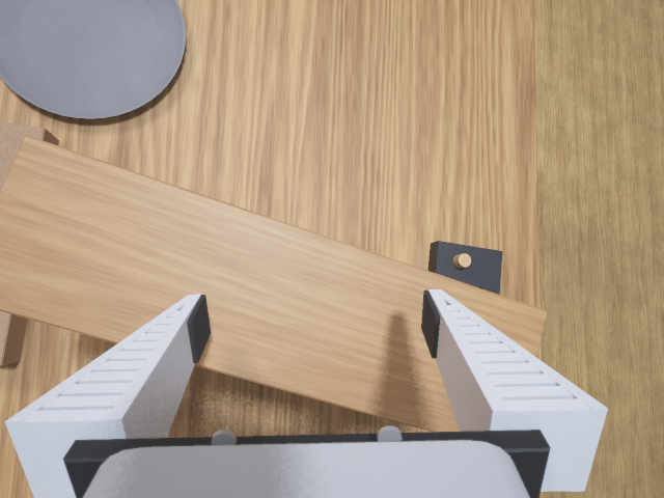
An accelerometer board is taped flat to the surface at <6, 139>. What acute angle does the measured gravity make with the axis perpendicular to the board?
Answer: 0°
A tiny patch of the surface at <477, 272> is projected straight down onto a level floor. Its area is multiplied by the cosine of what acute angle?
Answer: 0°
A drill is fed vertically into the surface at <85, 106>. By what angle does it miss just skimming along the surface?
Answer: 70°
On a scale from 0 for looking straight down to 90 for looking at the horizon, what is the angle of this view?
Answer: 13°
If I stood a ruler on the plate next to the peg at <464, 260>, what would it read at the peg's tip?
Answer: 0.009 m
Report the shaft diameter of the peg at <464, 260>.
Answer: 0.011 m
